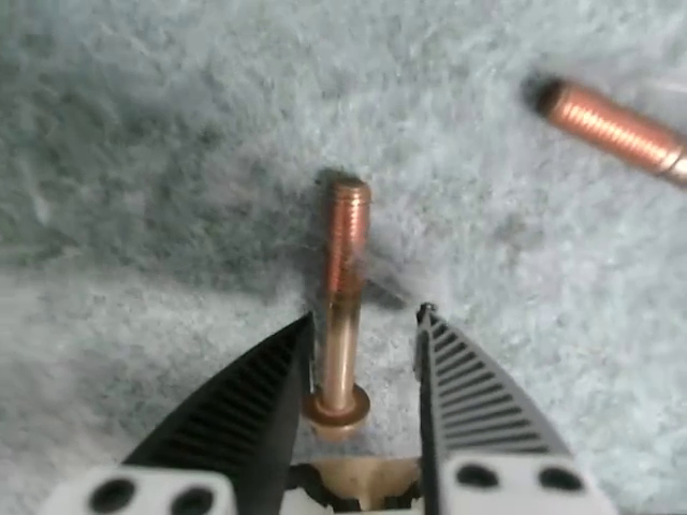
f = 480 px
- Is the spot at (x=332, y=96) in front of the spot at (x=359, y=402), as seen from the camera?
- yes
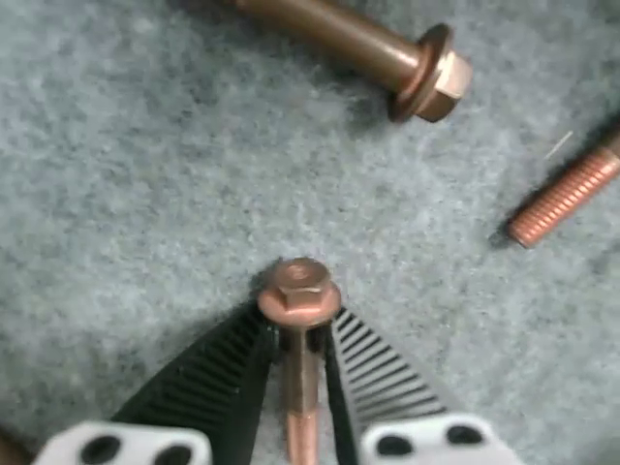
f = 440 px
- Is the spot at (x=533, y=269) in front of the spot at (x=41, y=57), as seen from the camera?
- no
